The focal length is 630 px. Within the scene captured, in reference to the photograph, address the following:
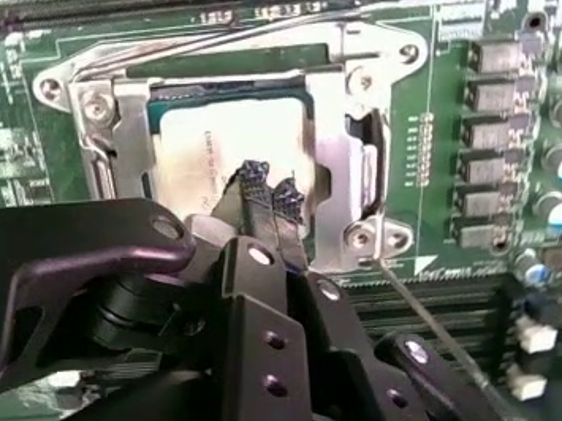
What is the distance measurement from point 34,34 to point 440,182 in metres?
0.119

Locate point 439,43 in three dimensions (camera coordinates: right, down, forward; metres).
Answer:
(0.040, -0.043, 0.170)

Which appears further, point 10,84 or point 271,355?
point 10,84

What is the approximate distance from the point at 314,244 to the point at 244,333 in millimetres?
93

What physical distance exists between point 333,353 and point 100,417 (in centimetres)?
4.4

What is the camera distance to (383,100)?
0.171m

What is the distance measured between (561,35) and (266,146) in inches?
3.16

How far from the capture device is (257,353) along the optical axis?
86 millimetres

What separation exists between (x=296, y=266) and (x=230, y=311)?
3.7 cm

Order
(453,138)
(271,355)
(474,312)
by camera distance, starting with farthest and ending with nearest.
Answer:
(474,312) → (453,138) → (271,355)

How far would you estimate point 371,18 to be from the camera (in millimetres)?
164

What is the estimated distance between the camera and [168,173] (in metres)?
0.170

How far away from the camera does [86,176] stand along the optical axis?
6.92 inches

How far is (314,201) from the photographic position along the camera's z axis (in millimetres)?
178

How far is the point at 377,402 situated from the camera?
0.090 m

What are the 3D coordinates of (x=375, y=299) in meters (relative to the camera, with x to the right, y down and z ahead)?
(0.030, 0.029, 0.203)

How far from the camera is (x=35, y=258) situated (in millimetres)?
85

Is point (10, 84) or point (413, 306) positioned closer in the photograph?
point (10, 84)

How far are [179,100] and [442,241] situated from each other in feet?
0.298

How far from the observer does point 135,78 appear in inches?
6.35

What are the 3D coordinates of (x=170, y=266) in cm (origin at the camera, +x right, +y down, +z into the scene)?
(-1.9, 1.0, 10.8)

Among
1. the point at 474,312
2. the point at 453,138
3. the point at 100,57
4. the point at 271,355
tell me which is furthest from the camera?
the point at 474,312

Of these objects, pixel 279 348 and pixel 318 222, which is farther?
pixel 318 222
